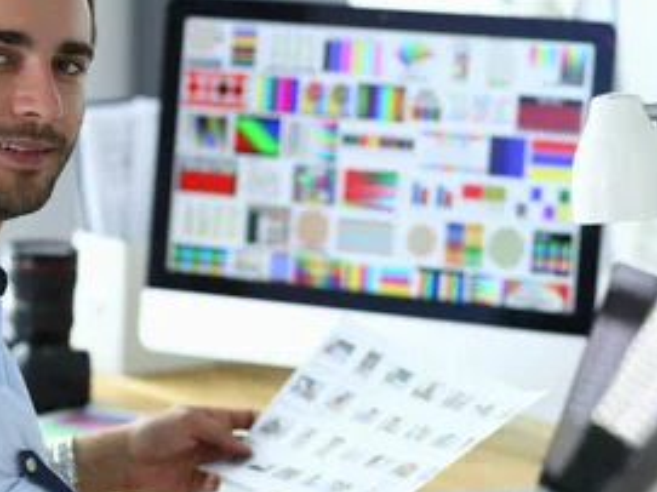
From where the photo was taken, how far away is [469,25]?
7.62ft

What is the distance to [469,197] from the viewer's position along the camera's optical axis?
2.33m

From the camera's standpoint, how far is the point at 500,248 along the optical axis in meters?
2.31

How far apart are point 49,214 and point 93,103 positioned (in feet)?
1.22

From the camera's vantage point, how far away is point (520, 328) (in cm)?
231

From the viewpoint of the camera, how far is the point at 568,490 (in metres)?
2.14

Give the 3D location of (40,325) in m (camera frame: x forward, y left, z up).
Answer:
(2.50, 0.35, -0.10)

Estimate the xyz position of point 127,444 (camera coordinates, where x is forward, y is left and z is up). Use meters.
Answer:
(2.11, 0.21, -0.20)

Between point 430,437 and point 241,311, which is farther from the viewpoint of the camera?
point 241,311

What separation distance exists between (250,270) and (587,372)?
18.3 inches

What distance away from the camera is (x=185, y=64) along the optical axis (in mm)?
2448

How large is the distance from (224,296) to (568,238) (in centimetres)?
43

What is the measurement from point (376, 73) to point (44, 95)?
69cm

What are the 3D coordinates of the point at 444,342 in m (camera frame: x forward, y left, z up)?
(2.72, -0.15, -0.13)

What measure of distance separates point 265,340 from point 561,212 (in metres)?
0.41

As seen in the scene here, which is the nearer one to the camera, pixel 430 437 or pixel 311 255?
pixel 430 437

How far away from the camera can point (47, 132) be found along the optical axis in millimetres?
1773

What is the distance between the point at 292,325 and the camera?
2.45m

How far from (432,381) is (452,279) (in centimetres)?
29

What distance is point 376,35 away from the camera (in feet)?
7.76
